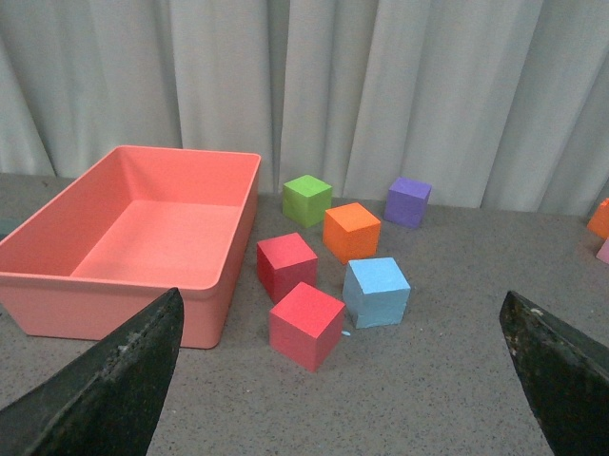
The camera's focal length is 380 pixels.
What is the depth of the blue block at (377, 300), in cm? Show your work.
True size: about 8.1 cm
Edges: (374, 259), (379, 325)
Size in the image = sqrt((379 - 374)^2 + (325 - 259)^2) = 66 px
Depth = focal length * true size / size in the image = 380 * 8.1 / 66 = 46.6 cm
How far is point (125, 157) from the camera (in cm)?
63.5
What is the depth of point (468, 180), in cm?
69.8
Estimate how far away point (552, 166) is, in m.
0.663
